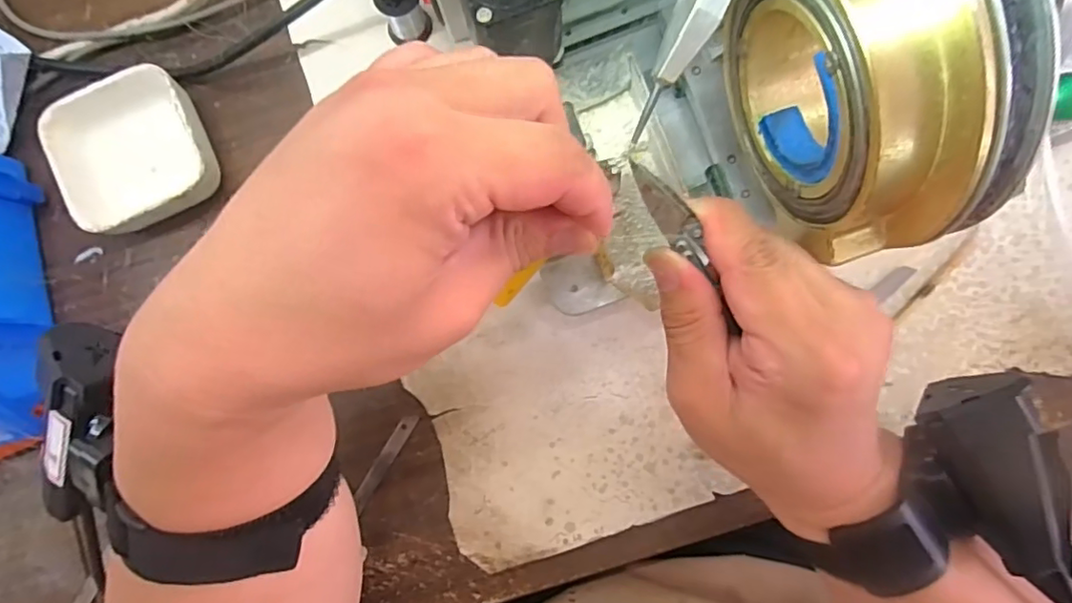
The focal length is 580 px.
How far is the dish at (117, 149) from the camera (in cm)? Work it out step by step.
Opposite edges: (55, 182), (200, 119)
Real size ≈ 9.5 cm
Size in the image = √((200 - 55)² + (182 - 119)²) = 158 px
Distance = focal length · real size / size in the image = 580 · 9.5 / 158 = 34.9 cm
